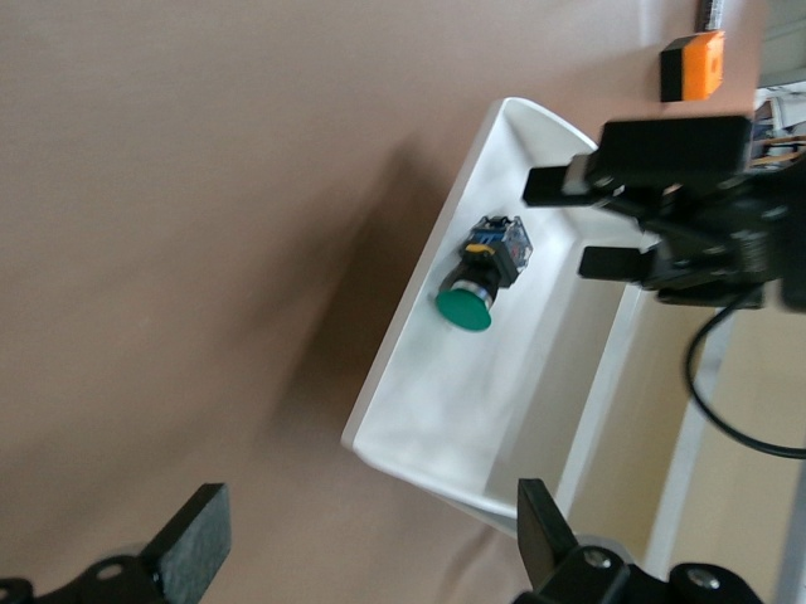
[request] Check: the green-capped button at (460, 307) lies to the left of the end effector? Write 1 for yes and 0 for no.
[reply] 0
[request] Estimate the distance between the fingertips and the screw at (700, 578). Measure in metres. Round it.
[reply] 0.10 m
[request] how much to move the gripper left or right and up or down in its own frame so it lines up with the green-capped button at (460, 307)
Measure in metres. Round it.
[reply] 0.04 m to the right; 0.05 m up
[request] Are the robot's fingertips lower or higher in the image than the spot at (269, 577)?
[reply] higher
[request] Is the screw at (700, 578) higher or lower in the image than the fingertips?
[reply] lower
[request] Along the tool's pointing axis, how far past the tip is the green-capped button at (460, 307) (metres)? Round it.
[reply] 0.15 m
